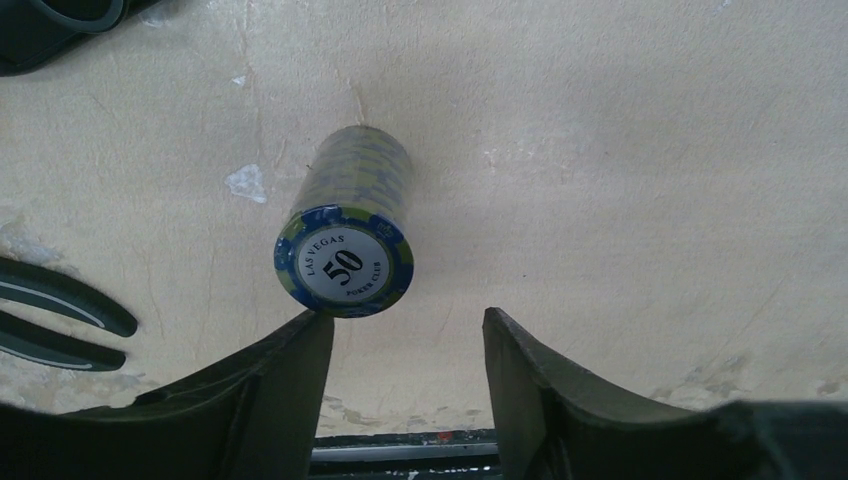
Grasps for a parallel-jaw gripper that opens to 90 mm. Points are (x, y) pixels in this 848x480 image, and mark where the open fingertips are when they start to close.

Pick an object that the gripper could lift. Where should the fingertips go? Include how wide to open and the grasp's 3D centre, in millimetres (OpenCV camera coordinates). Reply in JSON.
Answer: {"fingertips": [[263, 189], [444, 230]], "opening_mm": 62, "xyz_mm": [-25, -11, 147]}

